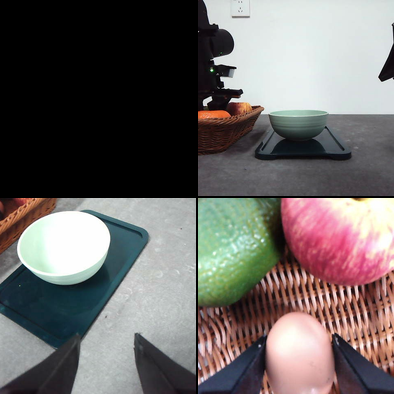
How far is the green bowl @ x=64, y=247 to the dark tray @ x=107, y=284? [centimeters] Reply in plain English. From the green bowl @ x=64, y=247 to the dark tray @ x=107, y=284 it is 10.0 centimeters.
Could you estimate how far the dark tray @ x=107, y=284 is from the camera? [centimeters] Reply in plain English. The estimated depth of the dark tray @ x=107, y=284 from the camera is 29.7 centimeters.
What is the distance between the camera and the point at x=42, y=232? [centimeters] Reply in plain English. From where the picture was taken, the point at x=42, y=232 is about 29.7 centimeters away.
Which of the point at x=67, y=357 and the green bowl @ x=64, y=247 is at the greater distance from the camera? Reply in plain English. Of the point at x=67, y=357 and the green bowl @ x=64, y=247, the camera is farther from the green bowl @ x=64, y=247.
From the camera, how far is the wicker basket @ x=9, y=226? [centimeters] Reply in plain English. The camera is separated from the wicker basket @ x=9, y=226 by 30.7 centimeters.
When you look at this picture and think about how far things are from the camera, which would you say is nearer, the point at x=76, y=285 or the point at x=141, y=219? Reply in plain English. Of the point at x=76, y=285 and the point at x=141, y=219, the camera is closer to the point at x=76, y=285.
Q: distance between the wicker basket @ x=9, y=226 and the point at x=67, y=357? [centimeters] Reply in plain English. The Euclidean distance from the wicker basket @ x=9, y=226 to the point at x=67, y=357 measures 28.6 centimeters.
Find the distance between the point at x=108, y=227 and the camera. [centimeters] Reply in plain English. The camera is separated from the point at x=108, y=227 by 36.8 centimeters.
